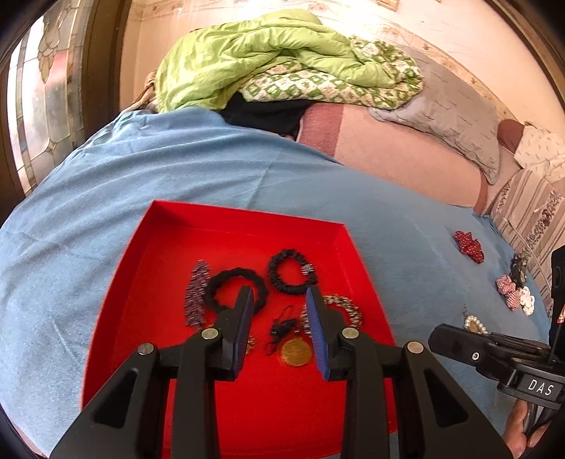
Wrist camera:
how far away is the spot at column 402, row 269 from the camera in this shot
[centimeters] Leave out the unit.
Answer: 28
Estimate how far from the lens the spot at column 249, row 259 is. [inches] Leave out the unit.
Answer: 9
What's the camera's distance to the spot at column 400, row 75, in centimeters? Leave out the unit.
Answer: 44
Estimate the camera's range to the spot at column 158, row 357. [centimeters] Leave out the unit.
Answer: 6
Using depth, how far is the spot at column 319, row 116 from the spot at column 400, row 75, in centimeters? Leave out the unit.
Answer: 31
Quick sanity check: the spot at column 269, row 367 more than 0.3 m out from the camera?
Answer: No
